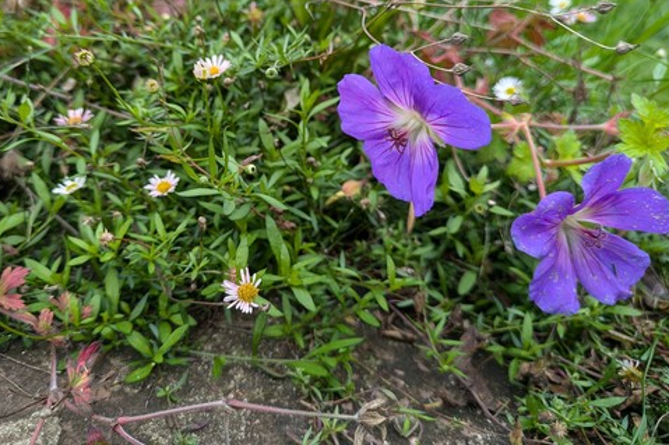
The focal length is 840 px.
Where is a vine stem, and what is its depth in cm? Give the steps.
Position in the image: (224, 405)
Endpoints: (92, 416), (358, 416)
Apparent size = 358 - 92 = 266 px
True size ≈ 8.7 cm
Depth = focal length * true size / apparent size = 840 * 8.7 / 266 = 27.5 cm
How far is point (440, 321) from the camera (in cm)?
32.2
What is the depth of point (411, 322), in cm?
32.5
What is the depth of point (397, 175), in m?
0.305
